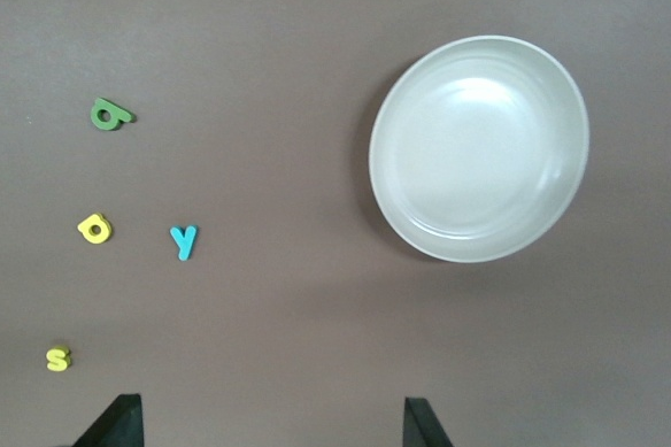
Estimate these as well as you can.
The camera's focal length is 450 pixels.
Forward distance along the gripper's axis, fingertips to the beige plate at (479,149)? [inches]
10.4 in

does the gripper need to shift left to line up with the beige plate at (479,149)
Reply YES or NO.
NO

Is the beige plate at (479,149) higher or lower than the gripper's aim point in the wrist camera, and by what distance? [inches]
4.7 in up

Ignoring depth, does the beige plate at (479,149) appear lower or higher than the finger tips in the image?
higher

